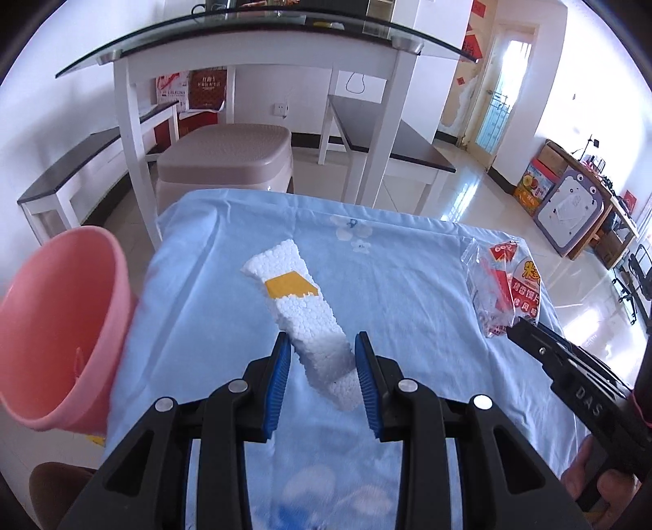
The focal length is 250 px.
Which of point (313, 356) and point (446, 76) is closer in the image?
point (313, 356)

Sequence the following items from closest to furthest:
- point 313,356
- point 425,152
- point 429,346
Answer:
point 313,356, point 429,346, point 425,152

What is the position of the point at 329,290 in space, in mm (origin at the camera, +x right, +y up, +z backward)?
(5, -13, -231)

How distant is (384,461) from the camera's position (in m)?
0.141

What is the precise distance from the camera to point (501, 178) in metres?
1.991

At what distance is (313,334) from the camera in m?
0.119

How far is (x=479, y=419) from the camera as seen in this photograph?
5.8 cm

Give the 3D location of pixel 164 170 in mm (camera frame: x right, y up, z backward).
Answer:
(-322, 213, -397)

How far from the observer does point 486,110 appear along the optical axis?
2.091 m

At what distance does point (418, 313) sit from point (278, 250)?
158 mm

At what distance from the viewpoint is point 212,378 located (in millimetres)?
162

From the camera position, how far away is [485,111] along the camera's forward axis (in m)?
2.106

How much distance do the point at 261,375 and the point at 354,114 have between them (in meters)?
1.002

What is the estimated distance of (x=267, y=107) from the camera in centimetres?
136.7

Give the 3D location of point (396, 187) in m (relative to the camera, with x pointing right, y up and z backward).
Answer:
(0.451, 0.562, -1.478)

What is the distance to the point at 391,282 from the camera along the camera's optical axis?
0.819 feet

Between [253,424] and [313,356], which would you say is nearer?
[253,424]

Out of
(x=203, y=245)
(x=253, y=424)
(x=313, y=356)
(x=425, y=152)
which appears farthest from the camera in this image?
(x=425, y=152)

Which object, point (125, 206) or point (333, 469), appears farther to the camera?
point (125, 206)

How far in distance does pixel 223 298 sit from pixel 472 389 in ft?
0.789

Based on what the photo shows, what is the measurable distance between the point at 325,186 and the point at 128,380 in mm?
1349

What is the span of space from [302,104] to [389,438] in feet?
5.868

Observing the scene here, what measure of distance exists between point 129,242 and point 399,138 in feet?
3.854
